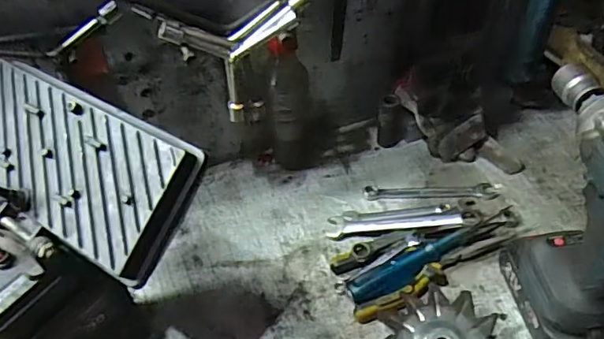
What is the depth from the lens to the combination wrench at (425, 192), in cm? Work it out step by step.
Edge pixels: (362, 192), (498, 190)
Physical size across the line of sight ≈ 16.4 cm
Size in pixels = sqrt((498 - 362)^2 + (192 - 190)^2) = 136 px
Focal length ≈ 540 px
Depth = focal length * physical size / size in pixels = 540 * 16.4 / 136 = 65.1 cm
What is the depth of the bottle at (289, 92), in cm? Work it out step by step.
Edge pixels: (286, 31), (291, 169)
Physical size across the line of sight ≈ 16.4 cm
Size in pixels = sqrt((291 - 286)^2 + (169 - 31)^2) = 138 px
Depth = focal length * physical size / size in pixels = 540 * 16.4 / 138 = 64.2 cm
